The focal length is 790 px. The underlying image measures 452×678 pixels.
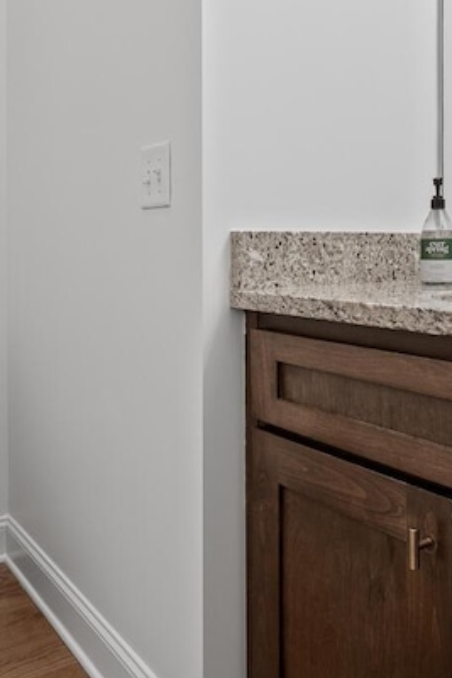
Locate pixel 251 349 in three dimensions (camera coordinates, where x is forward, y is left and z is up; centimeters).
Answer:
(131, -4, -1)

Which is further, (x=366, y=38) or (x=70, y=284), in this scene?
(x=70, y=284)

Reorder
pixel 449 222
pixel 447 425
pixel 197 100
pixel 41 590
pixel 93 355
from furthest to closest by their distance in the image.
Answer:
1. pixel 41 590
2. pixel 93 355
3. pixel 449 222
4. pixel 197 100
5. pixel 447 425

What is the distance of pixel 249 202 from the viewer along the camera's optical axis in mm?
1308

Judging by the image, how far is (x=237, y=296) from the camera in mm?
1284

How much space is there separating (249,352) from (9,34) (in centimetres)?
145

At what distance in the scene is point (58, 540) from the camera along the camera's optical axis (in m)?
2.02

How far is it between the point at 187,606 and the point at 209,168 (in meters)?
0.73

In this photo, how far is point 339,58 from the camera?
1.40m

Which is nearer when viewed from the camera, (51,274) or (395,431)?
(395,431)

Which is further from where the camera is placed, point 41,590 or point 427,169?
point 41,590

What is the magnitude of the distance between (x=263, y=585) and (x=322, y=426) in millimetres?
332

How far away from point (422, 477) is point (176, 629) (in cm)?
64

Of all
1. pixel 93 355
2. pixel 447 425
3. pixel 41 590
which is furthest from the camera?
pixel 41 590

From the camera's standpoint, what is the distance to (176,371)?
1.37m

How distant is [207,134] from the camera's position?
4.07ft

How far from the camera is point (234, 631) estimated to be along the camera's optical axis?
1.39 metres

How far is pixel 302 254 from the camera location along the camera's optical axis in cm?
135

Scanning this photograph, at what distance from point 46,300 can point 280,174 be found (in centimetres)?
90

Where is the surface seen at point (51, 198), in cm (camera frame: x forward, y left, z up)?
(195, 43, 36)

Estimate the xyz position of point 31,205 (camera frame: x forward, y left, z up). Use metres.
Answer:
(2.11, 0.52, 0.37)

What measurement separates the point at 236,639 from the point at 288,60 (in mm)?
995

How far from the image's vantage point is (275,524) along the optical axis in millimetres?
1283
